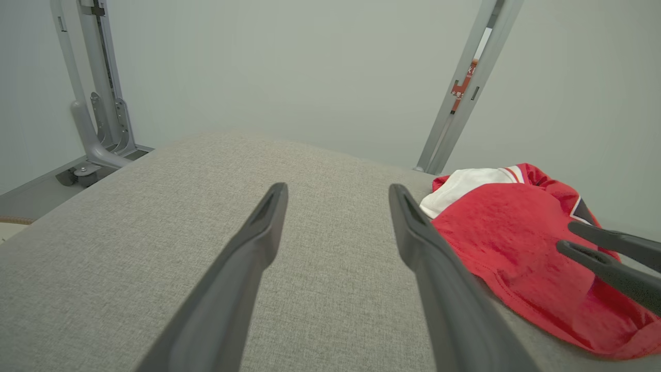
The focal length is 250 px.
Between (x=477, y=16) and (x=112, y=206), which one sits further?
(x=477, y=16)

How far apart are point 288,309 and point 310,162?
24.5cm

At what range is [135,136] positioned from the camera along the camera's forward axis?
89.2 centimetres

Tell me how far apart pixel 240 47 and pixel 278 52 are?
10.9cm

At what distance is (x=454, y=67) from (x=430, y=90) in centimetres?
7.5

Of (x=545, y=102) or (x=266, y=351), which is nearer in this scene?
(x=266, y=351)

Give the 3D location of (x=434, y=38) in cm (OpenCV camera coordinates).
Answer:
(25.8, -34.4, 61.4)

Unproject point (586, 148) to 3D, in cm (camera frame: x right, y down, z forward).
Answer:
(71.4, -8.3, 66.9)

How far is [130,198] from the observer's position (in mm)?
280

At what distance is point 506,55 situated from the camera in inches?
23.58

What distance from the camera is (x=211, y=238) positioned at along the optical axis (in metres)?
0.24

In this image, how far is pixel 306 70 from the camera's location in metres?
0.70

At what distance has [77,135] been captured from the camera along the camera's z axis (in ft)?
2.38

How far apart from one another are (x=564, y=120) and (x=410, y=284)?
730 mm

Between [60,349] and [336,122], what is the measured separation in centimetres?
69.5

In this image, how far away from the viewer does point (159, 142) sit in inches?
34.90

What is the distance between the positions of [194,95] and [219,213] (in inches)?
26.05

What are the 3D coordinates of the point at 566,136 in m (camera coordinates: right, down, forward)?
(0.645, -0.114, 0.664)

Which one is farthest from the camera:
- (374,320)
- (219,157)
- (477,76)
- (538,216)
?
(477,76)

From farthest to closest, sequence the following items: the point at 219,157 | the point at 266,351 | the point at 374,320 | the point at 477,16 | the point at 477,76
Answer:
the point at 477,76
the point at 477,16
the point at 219,157
the point at 374,320
the point at 266,351

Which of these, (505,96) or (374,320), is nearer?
(374,320)

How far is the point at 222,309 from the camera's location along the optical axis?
0.06 metres

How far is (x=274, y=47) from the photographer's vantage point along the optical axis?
0.68 meters
